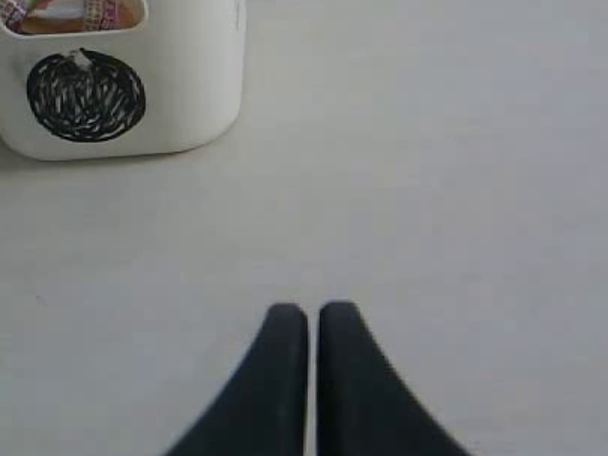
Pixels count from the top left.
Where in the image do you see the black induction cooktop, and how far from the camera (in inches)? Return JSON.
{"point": null, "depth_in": null}
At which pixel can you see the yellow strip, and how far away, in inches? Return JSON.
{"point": null, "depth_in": null}
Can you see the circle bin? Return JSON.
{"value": true}
